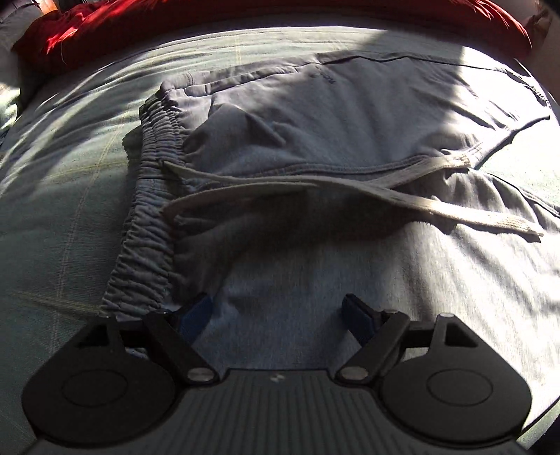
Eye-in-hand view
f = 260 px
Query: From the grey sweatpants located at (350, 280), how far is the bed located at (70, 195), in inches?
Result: about 11.2 in
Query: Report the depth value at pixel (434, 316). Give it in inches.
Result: about 5.9 in
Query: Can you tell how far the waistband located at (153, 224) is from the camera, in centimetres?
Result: about 15.5 cm
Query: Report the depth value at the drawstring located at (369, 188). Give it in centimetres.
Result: about 18.5 cm
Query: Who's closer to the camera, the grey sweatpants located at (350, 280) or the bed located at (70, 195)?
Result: the grey sweatpants
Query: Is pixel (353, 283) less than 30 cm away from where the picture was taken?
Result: yes
